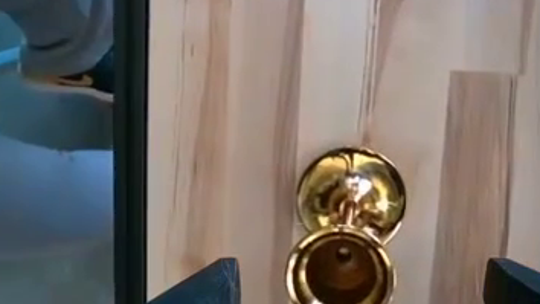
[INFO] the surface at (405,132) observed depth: 29 centimetres
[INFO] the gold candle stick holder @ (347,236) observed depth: 15 centimetres
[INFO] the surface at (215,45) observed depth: 31 centimetres
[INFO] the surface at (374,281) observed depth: 15 centimetres
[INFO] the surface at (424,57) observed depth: 29 centimetres
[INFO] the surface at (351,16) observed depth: 30 centimetres
